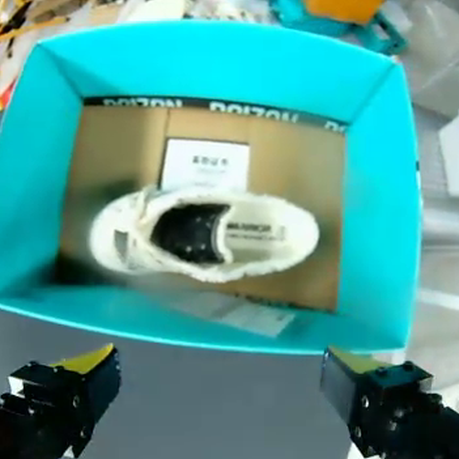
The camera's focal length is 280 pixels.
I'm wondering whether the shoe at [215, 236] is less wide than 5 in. Yes.
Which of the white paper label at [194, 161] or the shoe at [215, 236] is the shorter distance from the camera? shoe
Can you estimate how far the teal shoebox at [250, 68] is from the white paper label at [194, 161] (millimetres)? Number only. 138
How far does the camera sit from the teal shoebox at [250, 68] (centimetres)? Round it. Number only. 25
